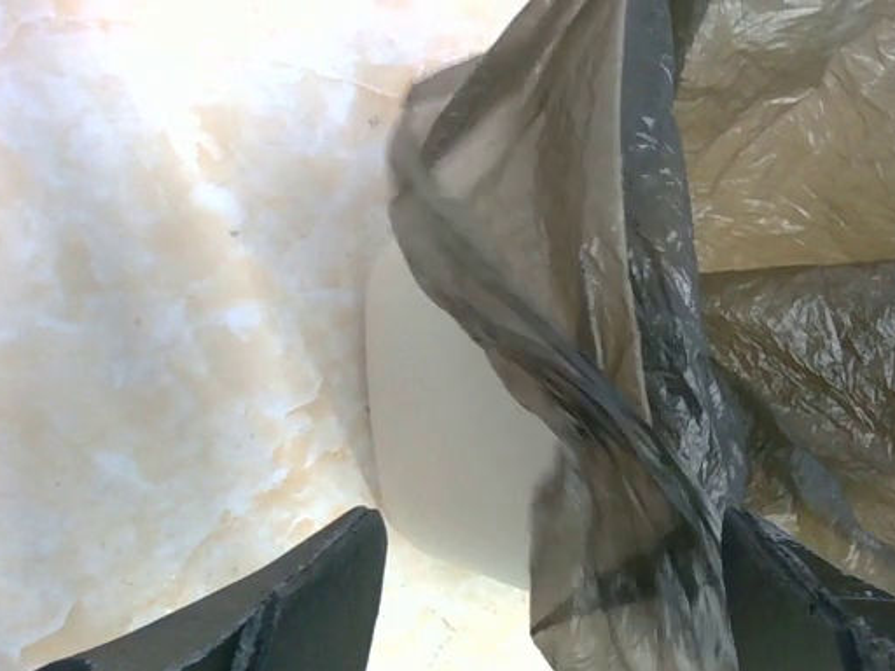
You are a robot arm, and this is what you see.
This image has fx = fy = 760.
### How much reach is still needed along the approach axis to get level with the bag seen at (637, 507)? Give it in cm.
0.8 centimetres

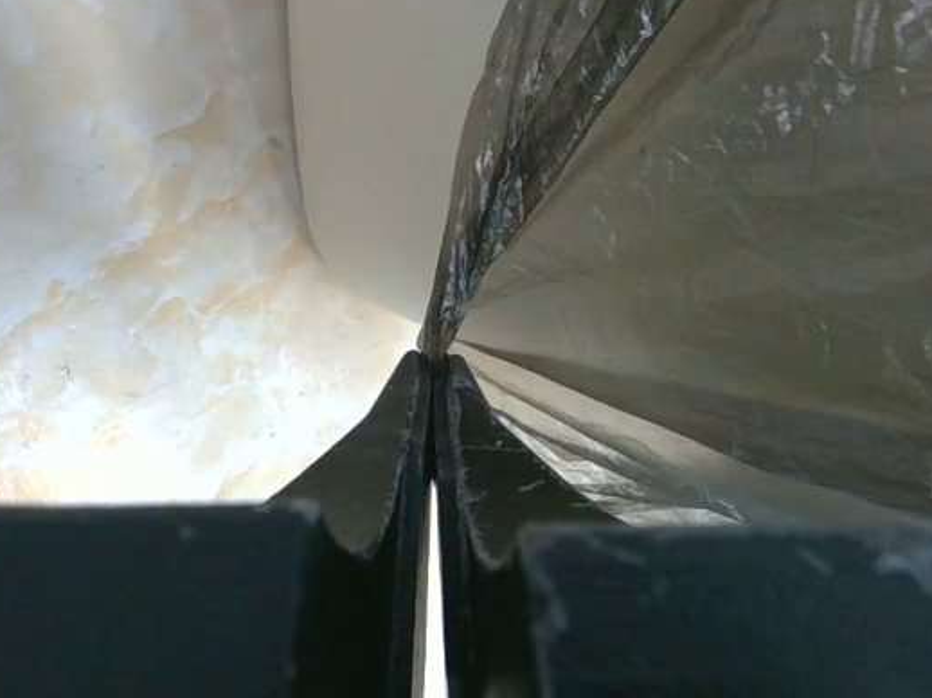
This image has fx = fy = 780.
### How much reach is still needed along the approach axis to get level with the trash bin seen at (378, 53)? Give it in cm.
11.9 centimetres

